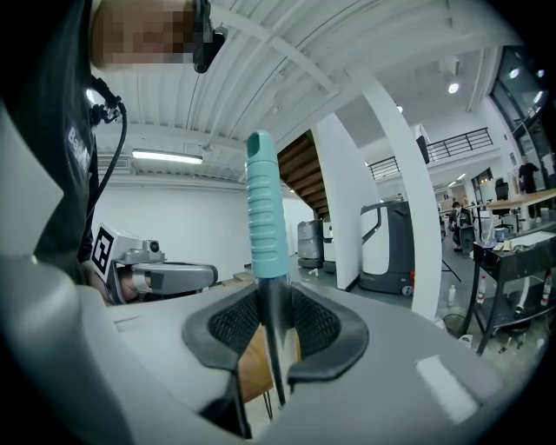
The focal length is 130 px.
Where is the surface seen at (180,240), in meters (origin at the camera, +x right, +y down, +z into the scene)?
(-2.232, 0.556, 2.543)

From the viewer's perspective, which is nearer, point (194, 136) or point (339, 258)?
point (339, 258)

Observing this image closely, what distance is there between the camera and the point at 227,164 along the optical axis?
2721 mm

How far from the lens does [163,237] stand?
2323mm

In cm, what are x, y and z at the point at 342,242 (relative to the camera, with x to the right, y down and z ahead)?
(76.1, 31.1, 144.7)

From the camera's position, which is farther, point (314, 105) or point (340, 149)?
point (340, 149)

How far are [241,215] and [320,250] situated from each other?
231.0cm

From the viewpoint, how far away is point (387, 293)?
3.544 feet

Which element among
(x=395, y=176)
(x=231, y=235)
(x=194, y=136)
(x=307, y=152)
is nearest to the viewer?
(x=194, y=136)

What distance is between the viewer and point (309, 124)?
63.15 inches

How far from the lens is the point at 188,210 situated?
9.121ft

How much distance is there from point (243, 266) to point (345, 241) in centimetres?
281.7

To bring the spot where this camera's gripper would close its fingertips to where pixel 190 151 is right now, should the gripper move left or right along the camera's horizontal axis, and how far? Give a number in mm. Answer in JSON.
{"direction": "left", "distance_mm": 1651}

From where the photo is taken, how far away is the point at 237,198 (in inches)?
143.85

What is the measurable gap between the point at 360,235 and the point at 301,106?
2104 millimetres

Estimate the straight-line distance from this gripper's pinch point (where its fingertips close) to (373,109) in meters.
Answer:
1.55

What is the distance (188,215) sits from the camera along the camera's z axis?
9.060ft

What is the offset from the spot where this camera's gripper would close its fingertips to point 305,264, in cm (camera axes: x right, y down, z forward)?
(59.8, 102.3, 264.7)

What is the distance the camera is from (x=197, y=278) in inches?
4.95

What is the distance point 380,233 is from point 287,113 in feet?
6.58

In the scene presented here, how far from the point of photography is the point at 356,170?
244.3cm

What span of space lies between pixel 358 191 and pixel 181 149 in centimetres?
336.3

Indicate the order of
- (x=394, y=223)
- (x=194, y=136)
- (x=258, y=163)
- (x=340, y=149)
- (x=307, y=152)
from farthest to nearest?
(x=307, y=152)
(x=340, y=149)
(x=194, y=136)
(x=394, y=223)
(x=258, y=163)

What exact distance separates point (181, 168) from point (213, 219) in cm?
146.1

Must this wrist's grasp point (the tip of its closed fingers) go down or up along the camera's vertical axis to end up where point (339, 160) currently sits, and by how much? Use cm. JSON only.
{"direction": "up", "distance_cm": 92.8}

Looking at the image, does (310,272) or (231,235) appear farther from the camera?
(231,235)

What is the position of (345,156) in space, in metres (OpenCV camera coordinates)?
(1.231, -1.105, 2.143)
